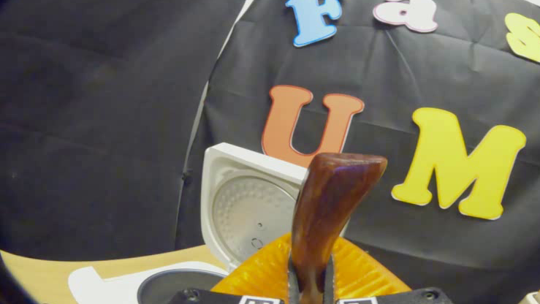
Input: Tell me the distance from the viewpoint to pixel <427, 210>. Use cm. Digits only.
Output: 53
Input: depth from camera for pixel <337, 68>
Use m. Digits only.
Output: 0.71
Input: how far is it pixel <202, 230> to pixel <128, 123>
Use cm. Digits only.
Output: 58
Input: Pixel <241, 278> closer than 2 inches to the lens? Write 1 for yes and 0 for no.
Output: 0
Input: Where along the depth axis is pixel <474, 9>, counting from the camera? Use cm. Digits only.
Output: 45
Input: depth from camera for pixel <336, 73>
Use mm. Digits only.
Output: 714
